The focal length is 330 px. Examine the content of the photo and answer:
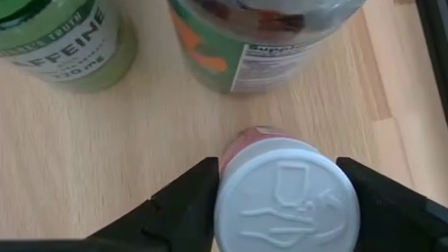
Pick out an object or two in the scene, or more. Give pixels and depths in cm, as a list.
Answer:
- green bottle (19, 10): 8.5 cm
- white cap (285, 213): 9.0 cm

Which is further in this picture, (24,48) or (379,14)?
(379,14)

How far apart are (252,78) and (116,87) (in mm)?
80

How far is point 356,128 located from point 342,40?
0.181 ft

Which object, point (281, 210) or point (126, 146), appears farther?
point (126, 146)

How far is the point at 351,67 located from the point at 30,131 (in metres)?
0.178

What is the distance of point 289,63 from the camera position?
0.374 ft

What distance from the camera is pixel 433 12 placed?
20.7cm

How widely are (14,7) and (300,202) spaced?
88mm

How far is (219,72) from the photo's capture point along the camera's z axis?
12.8 cm

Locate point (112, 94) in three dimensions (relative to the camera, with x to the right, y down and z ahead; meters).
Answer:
(-0.056, -0.016, 0.174)

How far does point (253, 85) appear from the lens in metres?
0.147

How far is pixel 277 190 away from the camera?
0.091 meters

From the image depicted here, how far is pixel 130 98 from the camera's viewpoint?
174 mm

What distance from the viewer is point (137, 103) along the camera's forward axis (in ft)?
0.571

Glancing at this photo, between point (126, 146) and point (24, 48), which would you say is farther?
point (126, 146)

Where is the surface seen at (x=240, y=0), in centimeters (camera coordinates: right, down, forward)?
(0.4, -3.0, 7.8)

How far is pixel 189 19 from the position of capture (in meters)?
0.094
